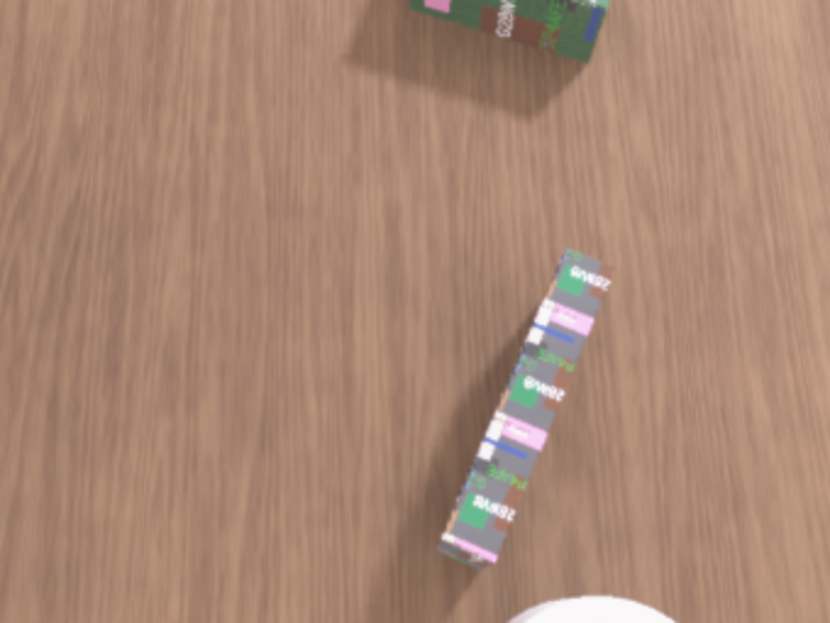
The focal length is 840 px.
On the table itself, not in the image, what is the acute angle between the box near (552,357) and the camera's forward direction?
21°
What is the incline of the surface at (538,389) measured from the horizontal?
0°
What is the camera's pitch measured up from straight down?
20°
